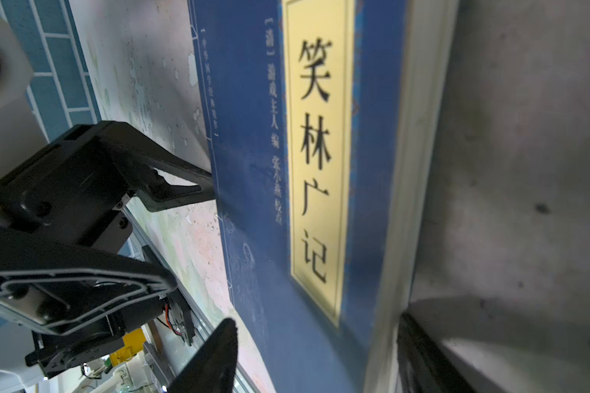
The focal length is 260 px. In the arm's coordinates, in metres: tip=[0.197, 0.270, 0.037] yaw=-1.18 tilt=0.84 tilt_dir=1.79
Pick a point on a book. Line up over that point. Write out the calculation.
Book: pixel (322, 21)
Going straight down, the gripper lands at: (353, 294)
Error right in the picture ~ 0.004 m
Error up in the picture ~ 0.092 m
Picture right, in the arm's axes = (cos(yaw), sin(yaw)) = (cos(-1.18), sin(-1.18)) = (0.381, -0.925)
Picture up, in the arm's axes = (-sin(yaw), cos(yaw)) = (0.925, 0.381)
Move = error right * picture right + error up * picture up = 0.004 * (0.381, -0.925) + 0.092 * (0.925, 0.381) = (0.087, 0.031) m
Target = tip + move = (0.197, 0.270) + (0.087, 0.031) = (0.284, 0.301) m
Length of the move = sqrt(0.087**2 + 0.031**2) = 0.092 m
Already lined up (within 0.02 m)? 0.092 >= 0.02, so no
